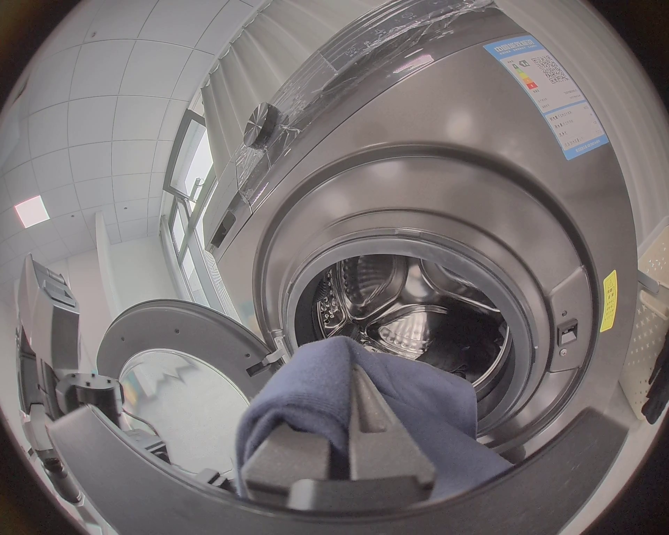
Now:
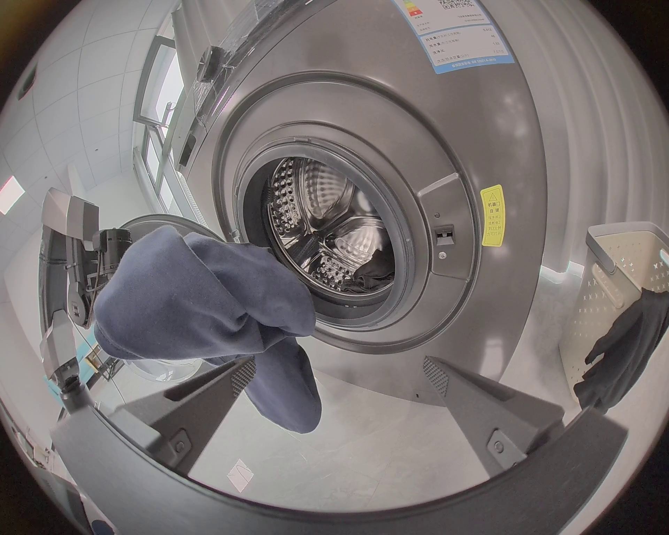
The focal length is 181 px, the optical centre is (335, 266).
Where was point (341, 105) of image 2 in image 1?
[462, 190]
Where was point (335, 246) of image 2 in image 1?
[378, 335]
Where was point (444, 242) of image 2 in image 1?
[566, 339]
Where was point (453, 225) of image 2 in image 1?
[577, 319]
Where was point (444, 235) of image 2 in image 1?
[567, 331]
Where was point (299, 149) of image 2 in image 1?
[400, 245]
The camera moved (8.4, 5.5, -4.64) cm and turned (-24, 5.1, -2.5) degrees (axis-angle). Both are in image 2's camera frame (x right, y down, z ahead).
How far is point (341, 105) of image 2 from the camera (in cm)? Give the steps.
Match in image 1: (462, 190)
Lens distortion: too large to triangulate
Estimated depth ≈ 13.5 cm
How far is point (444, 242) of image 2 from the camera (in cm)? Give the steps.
Match in image 1: (566, 339)
Lens distortion: too large to triangulate
Estimated depth ≈ 16.2 cm
